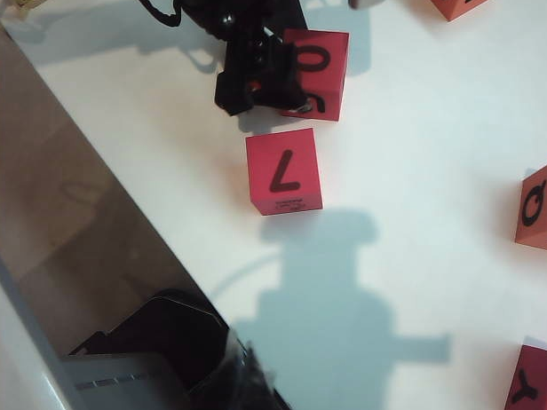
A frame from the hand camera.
distance from camera to the spot at pixel [21, 385]?
approximately 325 mm
Looking at this photo, what's the depth of the spot at pixel [194, 328]?
approximately 951 mm
What's the range from the camera to the spot at pixel [171, 196]?
approximately 351 mm
I'd like the distance from the camera to the spot at pixel [49, 377].
approximately 327 mm
